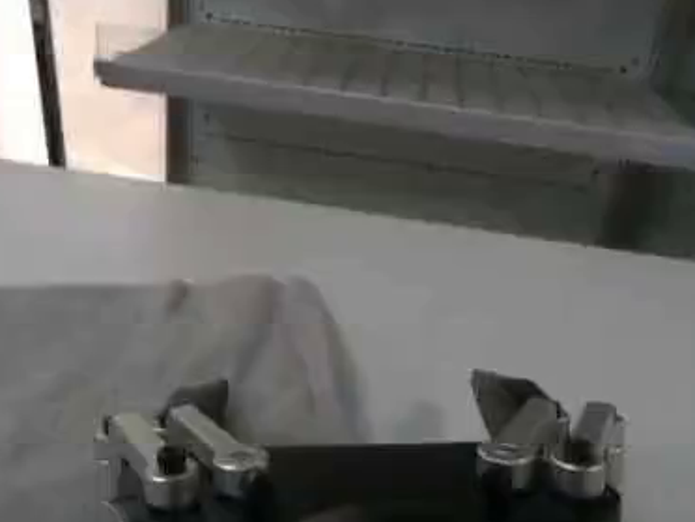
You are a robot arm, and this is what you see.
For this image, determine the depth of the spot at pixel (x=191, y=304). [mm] Estimated at 275 millimetres.
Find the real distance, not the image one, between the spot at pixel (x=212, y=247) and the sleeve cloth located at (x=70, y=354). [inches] About 4.0 inches apart.
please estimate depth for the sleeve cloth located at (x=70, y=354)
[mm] Around 235 millimetres.
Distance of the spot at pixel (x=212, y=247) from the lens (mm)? It's about 320 millimetres away.
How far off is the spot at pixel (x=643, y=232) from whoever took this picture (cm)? The camera is 109.3 centimetres from the spot at pixel (x=643, y=232).
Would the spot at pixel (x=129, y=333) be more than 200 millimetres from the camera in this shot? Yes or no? yes
